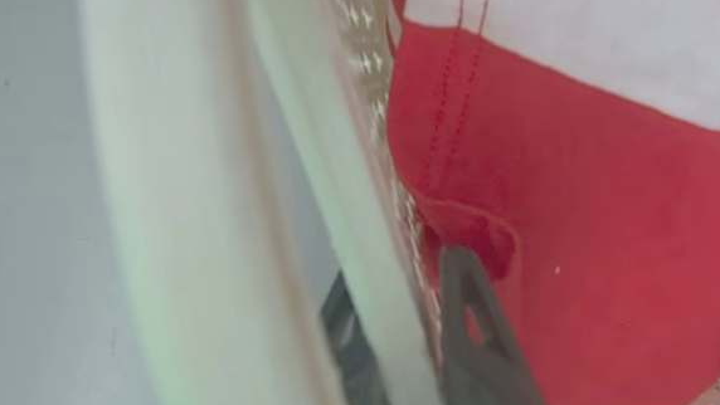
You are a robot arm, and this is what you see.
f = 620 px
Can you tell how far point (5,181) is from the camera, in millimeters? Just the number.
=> 468
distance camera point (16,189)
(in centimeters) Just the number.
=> 47
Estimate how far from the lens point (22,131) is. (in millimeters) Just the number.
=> 460
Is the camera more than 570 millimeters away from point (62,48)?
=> No.
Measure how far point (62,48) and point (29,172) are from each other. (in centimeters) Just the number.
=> 9
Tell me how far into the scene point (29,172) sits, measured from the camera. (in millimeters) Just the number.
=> 466
